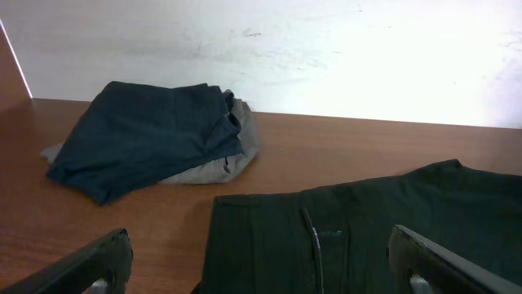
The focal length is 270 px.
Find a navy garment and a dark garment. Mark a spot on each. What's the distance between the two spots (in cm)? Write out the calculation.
Navy garment: at (152, 131), depth ≈ 40.0 cm
Dark garment: at (455, 202), depth ≈ 37.2 cm
Offset across the image ≈ 45.2 cm
Depth offset = 40.0 - 37.2 = 2.8 cm
Total distance = sqrt(offset across the image^2 + depth offset^2) = sqrt(45.2^2 + 2.8^2) = 45.3 cm
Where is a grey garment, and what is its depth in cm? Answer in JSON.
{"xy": [222, 170], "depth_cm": 36.9}
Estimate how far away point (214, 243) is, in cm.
29.5
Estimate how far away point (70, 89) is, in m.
0.61
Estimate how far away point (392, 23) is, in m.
0.52
